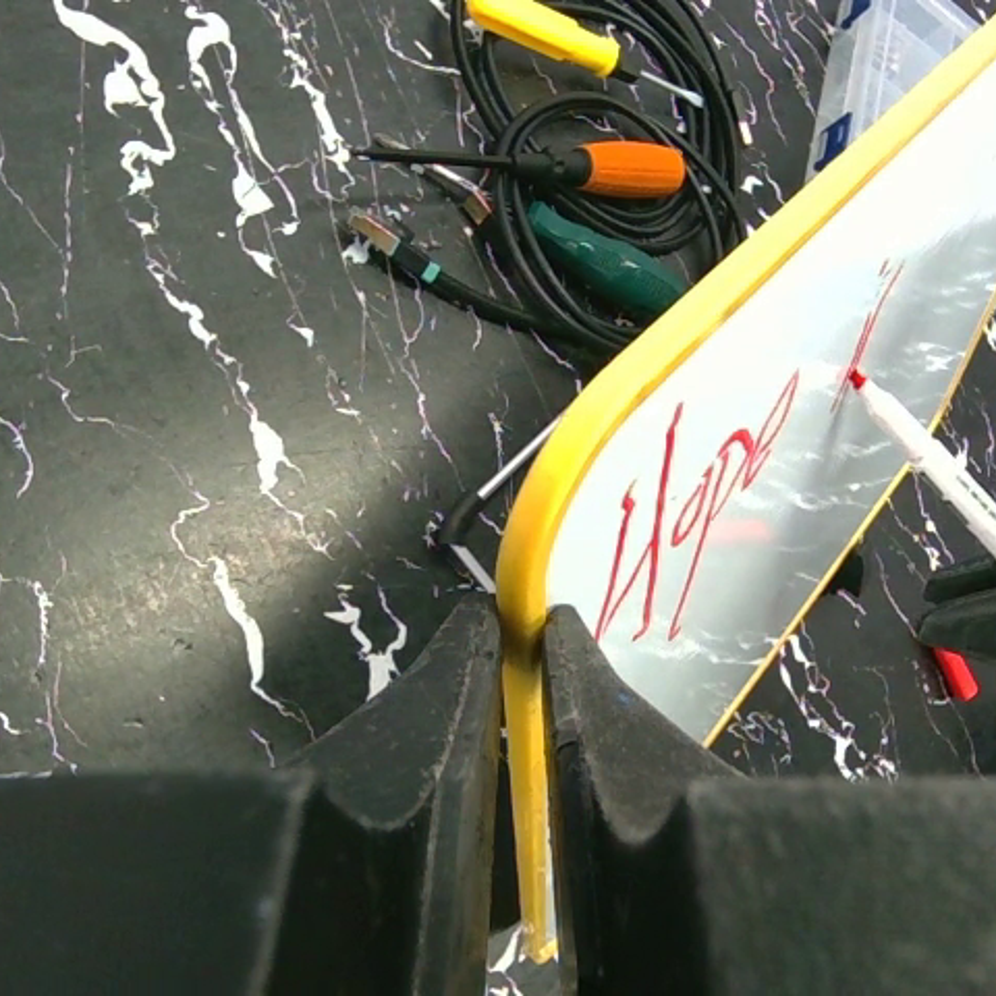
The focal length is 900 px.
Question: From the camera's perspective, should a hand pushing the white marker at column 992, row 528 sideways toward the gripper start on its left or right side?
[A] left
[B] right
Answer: B

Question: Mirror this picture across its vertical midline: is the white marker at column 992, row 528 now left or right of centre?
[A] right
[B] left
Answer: B

